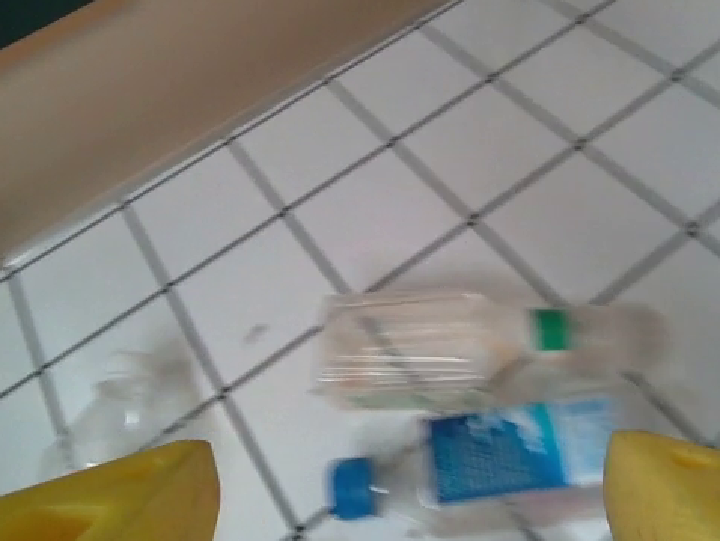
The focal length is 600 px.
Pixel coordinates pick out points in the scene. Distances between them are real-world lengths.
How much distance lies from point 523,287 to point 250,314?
183 mm

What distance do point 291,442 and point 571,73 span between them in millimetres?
346

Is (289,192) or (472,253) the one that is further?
(289,192)

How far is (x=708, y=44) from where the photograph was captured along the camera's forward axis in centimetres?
44.1

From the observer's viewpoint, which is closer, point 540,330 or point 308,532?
point 540,330

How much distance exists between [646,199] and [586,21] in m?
0.19

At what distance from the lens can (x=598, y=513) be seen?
0.987ft

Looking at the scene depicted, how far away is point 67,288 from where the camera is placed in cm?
46.2

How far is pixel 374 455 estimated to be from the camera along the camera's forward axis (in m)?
0.34

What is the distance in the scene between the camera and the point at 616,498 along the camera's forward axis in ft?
0.28

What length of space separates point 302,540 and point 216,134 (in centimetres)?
33.4

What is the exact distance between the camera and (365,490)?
0.29 metres

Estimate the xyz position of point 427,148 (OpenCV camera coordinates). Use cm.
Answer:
(5.2, -9.4, 45.1)

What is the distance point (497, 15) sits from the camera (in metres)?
0.51

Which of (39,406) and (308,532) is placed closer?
(308,532)

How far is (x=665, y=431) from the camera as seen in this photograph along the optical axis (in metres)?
0.31

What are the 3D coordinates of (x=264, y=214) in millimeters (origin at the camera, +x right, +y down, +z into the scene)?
(-72, -42, 454)
